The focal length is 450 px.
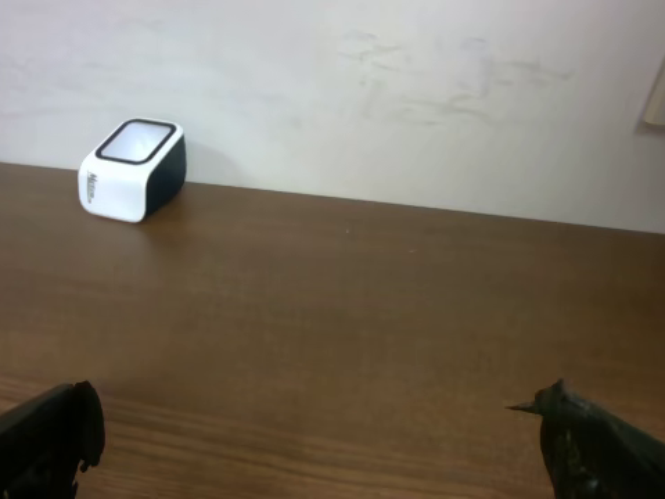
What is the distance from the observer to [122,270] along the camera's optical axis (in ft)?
1.398

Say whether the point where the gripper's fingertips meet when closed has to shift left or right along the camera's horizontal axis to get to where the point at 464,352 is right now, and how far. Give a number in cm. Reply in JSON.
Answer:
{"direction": "right", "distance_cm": 11.3}

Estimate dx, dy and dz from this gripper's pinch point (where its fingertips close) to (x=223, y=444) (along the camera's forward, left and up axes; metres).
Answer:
(0.180, 0.062, -0.086)

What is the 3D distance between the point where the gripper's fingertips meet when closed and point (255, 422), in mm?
217

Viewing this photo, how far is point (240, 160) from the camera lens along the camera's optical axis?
0.611 m

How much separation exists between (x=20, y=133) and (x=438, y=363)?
0.639m

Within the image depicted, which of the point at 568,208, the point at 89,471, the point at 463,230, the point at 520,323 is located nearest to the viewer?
the point at 89,471

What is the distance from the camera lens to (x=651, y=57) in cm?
51.8

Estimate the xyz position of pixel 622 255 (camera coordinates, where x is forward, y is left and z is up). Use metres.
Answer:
(0.560, -0.351, -0.008)

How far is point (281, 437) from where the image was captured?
0.931 ft

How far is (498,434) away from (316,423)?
4.80 inches

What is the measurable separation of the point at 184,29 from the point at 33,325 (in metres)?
0.383

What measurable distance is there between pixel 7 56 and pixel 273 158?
0.373 meters

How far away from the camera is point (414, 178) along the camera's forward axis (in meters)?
0.608

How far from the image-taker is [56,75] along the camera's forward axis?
0.570 meters

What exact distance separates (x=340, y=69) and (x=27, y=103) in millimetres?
431

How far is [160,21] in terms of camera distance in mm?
532

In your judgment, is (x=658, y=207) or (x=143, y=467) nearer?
(x=143, y=467)

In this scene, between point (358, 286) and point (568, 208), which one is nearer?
point (358, 286)

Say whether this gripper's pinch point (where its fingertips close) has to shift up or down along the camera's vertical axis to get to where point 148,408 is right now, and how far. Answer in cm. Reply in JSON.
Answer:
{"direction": "down", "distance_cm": 7.1}

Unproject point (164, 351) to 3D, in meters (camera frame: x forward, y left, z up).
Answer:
(0.339, 0.130, -0.078)

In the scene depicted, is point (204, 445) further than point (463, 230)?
No

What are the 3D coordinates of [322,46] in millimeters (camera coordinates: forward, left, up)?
(535, 13, 243)

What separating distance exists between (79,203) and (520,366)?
20.41 inches

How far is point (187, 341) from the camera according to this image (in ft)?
1.151

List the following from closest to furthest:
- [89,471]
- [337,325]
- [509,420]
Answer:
[89,471] < [509,420] < [337,325]

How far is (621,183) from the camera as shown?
59.2 cm
